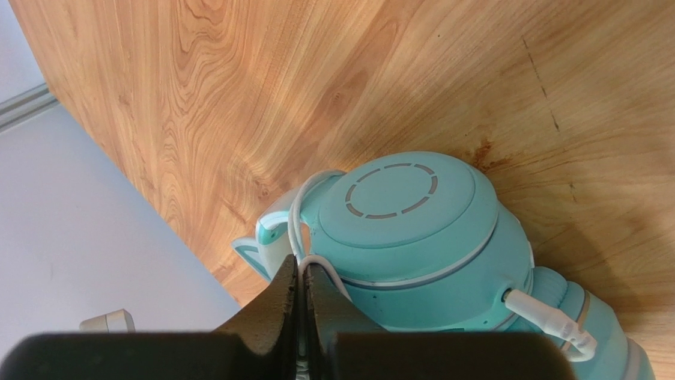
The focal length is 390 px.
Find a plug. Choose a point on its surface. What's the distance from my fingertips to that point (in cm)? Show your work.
Where the fingertips would meet: at (305, 259), depth ≈ 14.9 cm
Plug: at (550, 315), depth ≈ 10.5 cm
Forward = object depth - fingertip depth = 10.5 - 14.9 = -4.4 cm
Right of the fingertips ≈ 6.7 cm
Down from the fingertips ≈ 1.0 cm
Distance = √(forward² + right² + down²) = √((-4.4)² + 6.7² + 1.0²) = 8.1 cm
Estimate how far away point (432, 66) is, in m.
0.14
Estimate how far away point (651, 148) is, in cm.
11.1
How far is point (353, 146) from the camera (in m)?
0.20
